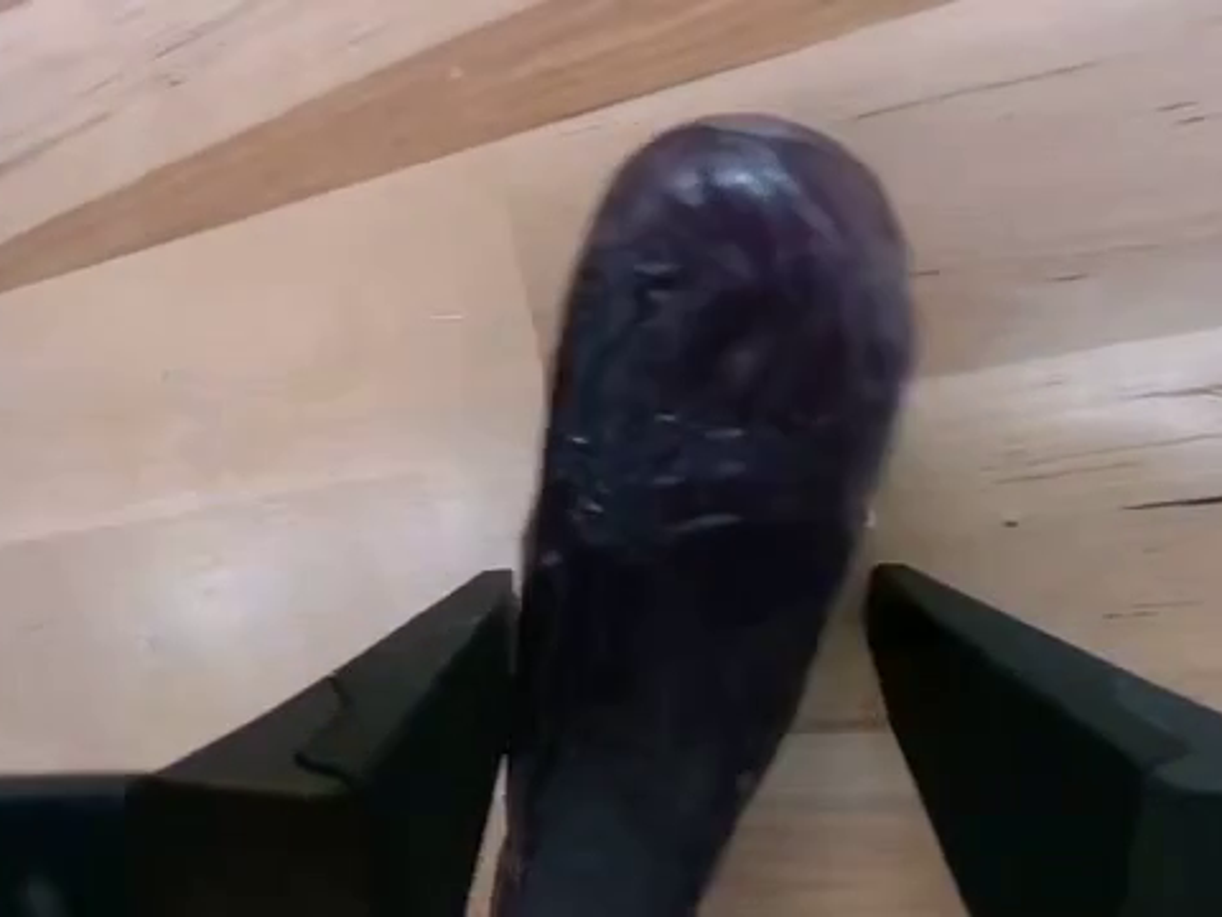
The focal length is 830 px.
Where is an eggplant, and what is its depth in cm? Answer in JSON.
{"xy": [734, 345], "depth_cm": 8.3}
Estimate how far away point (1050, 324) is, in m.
0.097
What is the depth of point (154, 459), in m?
0.138
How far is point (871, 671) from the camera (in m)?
0.109
